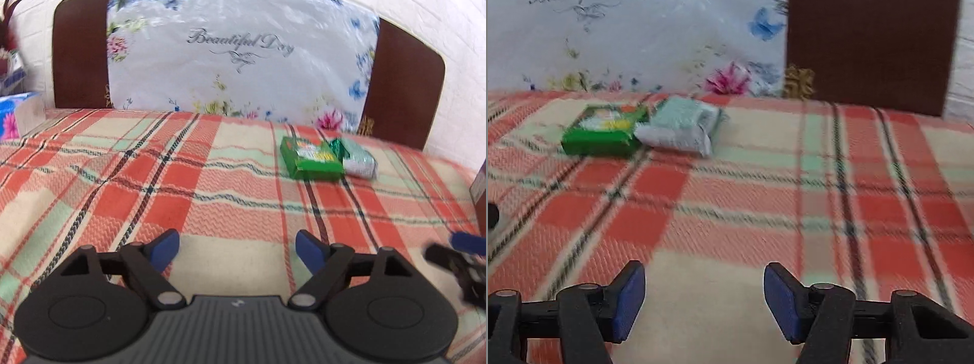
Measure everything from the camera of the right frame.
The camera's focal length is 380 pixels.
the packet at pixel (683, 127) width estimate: 5 centimetres
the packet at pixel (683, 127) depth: 27 centimetres
